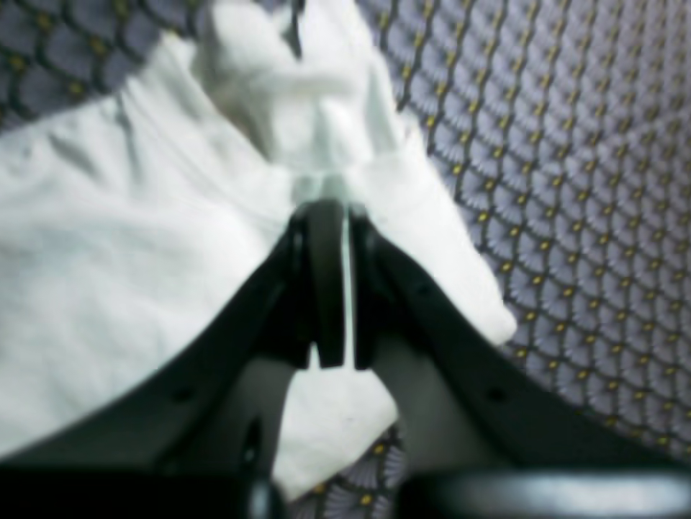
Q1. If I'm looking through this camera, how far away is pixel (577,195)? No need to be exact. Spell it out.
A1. thirty centimetres

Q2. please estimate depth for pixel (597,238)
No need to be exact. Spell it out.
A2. thirty centimetres

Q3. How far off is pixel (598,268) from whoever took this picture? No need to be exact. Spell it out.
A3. thirty centimetres

